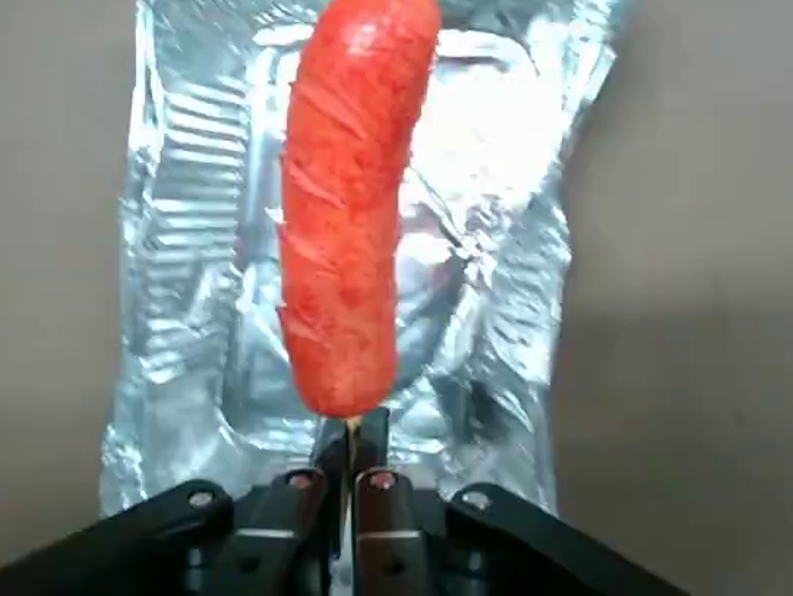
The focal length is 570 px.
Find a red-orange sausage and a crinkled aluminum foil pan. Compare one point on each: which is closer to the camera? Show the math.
Red-orange sausage: at (350, 188), depth ≈ 10.2 cm
Crinkled aluminum foil pan: at (512, 208), depth ≈ 18.6 cm
Comparison: 10.2 < 18.6
Closer to the camera: red-orange sausage
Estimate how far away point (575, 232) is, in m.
0.220
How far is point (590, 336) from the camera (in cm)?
22.1
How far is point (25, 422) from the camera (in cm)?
24.4
